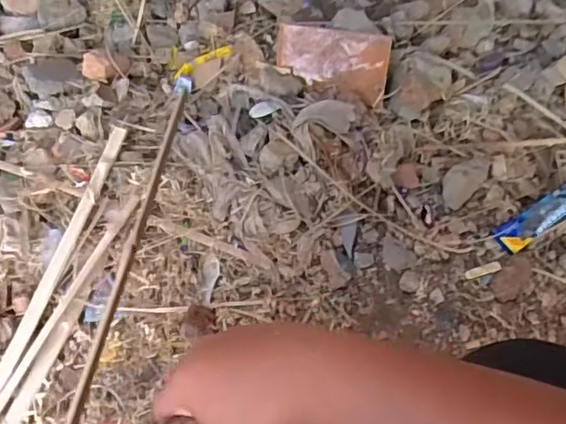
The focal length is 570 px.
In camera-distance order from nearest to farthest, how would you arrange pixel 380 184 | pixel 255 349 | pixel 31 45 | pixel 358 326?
pixel 255 349 < pixel 358 326 < pixel 380 184 < pixel 31 45

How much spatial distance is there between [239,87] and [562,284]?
624 mm

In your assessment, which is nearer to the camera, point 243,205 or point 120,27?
point 243,205

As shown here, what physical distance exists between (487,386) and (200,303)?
592 millimetres

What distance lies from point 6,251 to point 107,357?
8.95 inches

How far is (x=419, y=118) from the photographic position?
3.237ft

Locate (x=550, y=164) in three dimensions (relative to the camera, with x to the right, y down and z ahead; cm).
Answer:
(46.2, -8.2, 99.1)

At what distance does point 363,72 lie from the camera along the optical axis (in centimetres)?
101.5

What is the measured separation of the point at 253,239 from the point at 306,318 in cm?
14.5

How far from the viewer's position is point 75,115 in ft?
3.267

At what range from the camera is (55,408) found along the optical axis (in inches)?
29.62

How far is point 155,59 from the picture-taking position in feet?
3.747

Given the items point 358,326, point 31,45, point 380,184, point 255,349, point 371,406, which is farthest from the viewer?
point 31,45

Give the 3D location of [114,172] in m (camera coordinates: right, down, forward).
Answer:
(-0.271, -0.063, 0.912)

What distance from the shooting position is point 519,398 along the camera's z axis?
0.949ft

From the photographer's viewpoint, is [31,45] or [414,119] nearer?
[414,119]

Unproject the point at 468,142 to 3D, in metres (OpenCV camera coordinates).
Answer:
(0.321, -0.120, 0.994)

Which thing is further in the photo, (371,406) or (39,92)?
(39,92)

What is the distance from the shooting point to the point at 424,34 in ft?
3.857

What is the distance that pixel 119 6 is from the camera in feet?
3.849

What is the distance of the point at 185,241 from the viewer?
2.899 ft

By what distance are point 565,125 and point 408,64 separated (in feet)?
0.966

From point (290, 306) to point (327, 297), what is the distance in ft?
0.193
